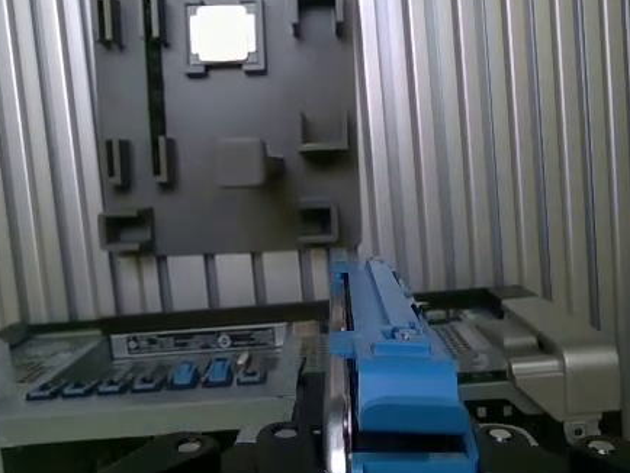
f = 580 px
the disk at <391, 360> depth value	12 cm
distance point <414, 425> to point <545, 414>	25 cm
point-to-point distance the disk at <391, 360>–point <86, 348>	36 cm
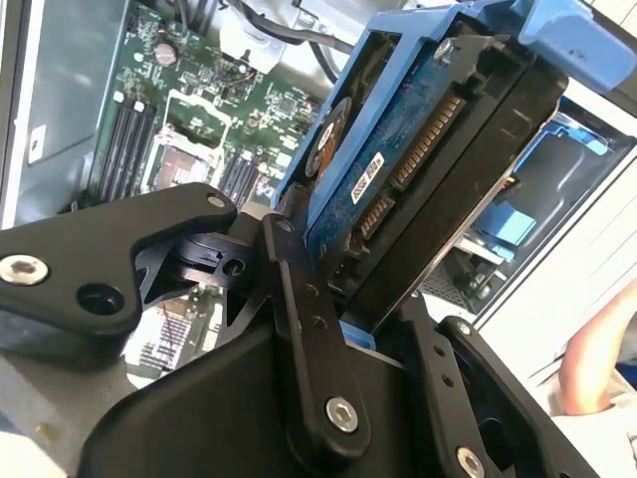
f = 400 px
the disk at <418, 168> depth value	10 cm
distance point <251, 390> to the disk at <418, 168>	6 cm
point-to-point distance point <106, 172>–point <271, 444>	46 cm
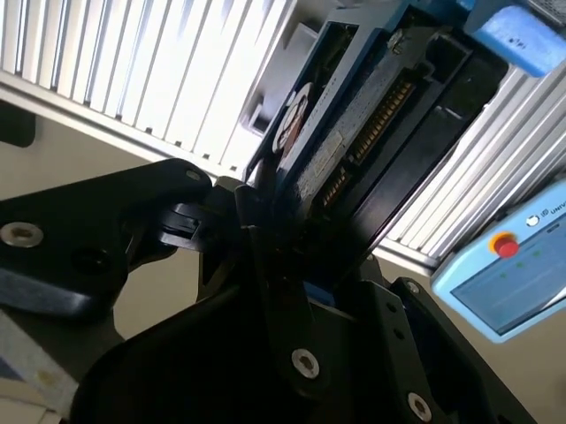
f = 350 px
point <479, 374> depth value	9 cm
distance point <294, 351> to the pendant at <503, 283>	58 cm
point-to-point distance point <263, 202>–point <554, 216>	51 cm
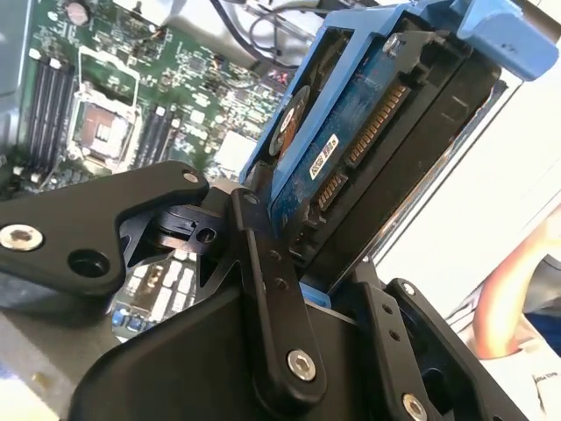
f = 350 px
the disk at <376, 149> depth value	10 cm
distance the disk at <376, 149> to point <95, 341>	8 cm
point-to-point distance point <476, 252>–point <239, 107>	44 cm
